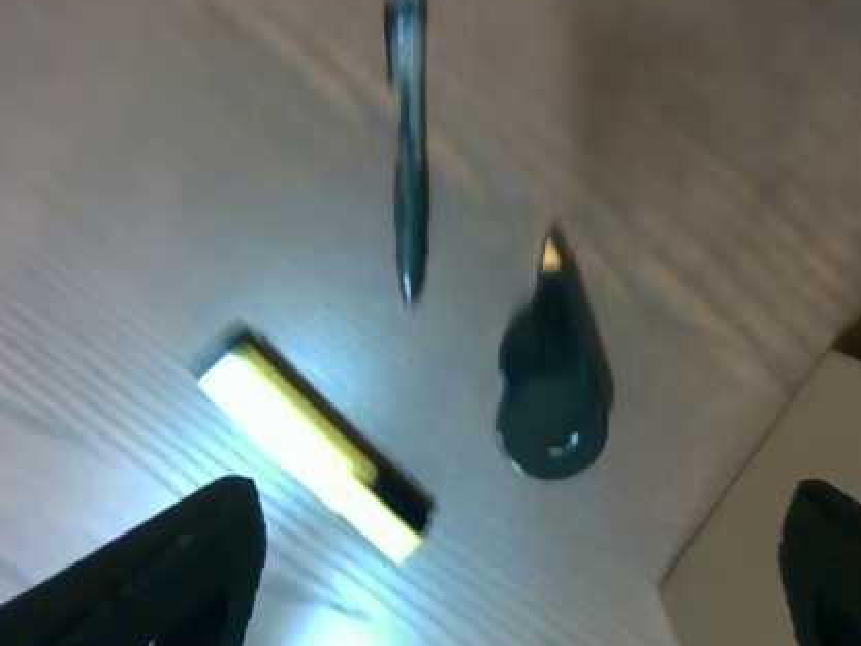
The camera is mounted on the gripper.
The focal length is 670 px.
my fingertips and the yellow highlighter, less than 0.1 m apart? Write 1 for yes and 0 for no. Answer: 0
